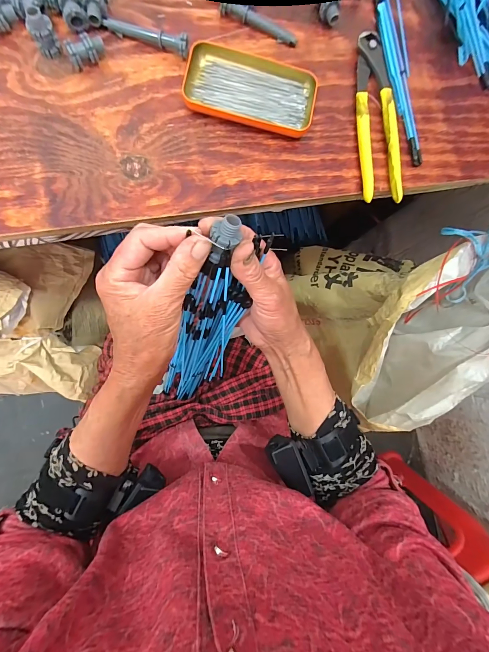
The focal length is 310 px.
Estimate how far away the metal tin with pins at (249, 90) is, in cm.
34.3
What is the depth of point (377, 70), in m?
0.36
